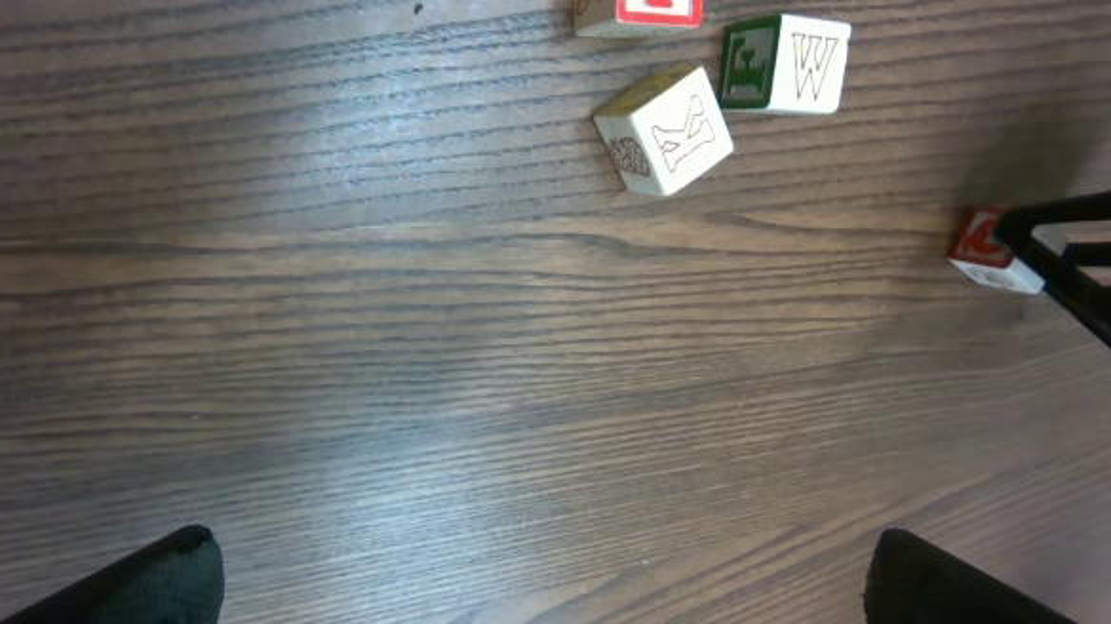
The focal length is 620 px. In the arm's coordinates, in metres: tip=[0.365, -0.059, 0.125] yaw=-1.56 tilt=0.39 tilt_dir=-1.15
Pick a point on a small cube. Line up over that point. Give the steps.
Small cube: at (784, 50)
Going straight down, the gripper lands at: (395, 332)
Offset right in the image ≈ 0.127 m
Offset up in the image ≈ 0.094 m
Image right, in the arm's axes = (cos(yaw), sin(yaw)) = (cos(-1.56), sin(-1.56)) = (0.011, -1.000)
Image up, in the arm's axes = (-sin(yaw), cos(yaw)) = (1.000, 0.011)
Move = offset right × image right + offset up × image up = 0.127 × (0.011, -1.000) + 0.094 × (1.000, 0.011) = (0.095, -0.126) m
Goal = tip + move = (0.365, -0.059) + (0.095, -0.126) = (0.460, -0.185) m
Length of the move = √(0.095² + (-0.126)²) = 0.158 m
Already lined up (within 0.02 m)? 0.158 ≥ 0.02, so no
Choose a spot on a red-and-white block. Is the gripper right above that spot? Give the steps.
Red-and-white block: at (982, 257)
Going straight down, the gripper lands at: (395, 332)
Offset right in the image ≈ 0.273 m
Offset up in the image ≈ 0.016 m
Image right, in the arm's axes = (cos(yaw), sin(yaw)) = (cos(-1.56), sin(-1.56)) = (0.011, -1.000)
Image up, in the arm's axes = (-sin(yaw), cos(yaw)) = (1.000, 0.011)
Move = offset right × image right + offset up × image up = 0.273 × (0.011, -1.000) + 0.016 × (1.000, 0.011) = (0.019, -0.273) m
Goal = tip + move = (0.365, -0.059) + (0.019, -0.273) = (0.384, -0.332) m
Length of the move = √(0.019² + (-0.273)²) = 0.274 m
Lined up (within 0.02 m)? 0.274 ≥ 0.02, so no
